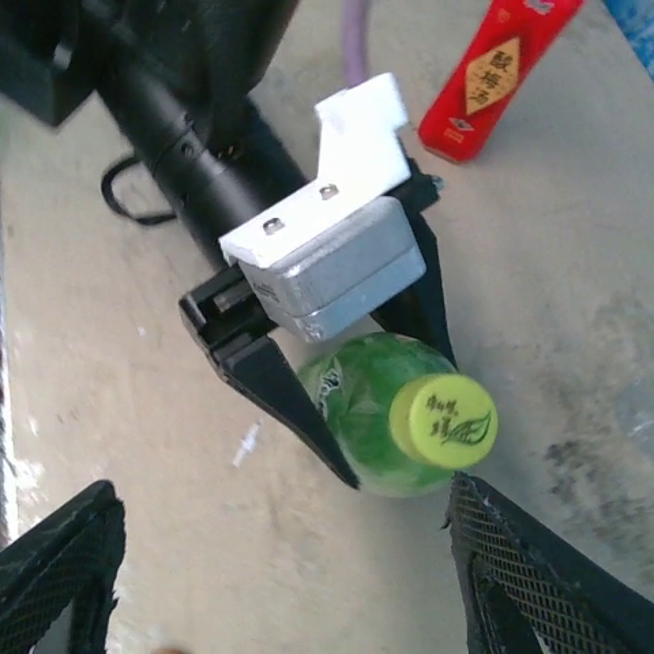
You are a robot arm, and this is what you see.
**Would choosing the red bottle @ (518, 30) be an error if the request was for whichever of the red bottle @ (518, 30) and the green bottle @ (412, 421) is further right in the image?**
no

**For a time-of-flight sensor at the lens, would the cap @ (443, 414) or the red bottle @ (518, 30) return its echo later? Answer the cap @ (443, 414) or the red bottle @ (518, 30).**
the red bottle

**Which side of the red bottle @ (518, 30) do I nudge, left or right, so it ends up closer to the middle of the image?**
right

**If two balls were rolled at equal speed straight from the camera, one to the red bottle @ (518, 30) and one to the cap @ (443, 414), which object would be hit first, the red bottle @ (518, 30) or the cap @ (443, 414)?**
the cap

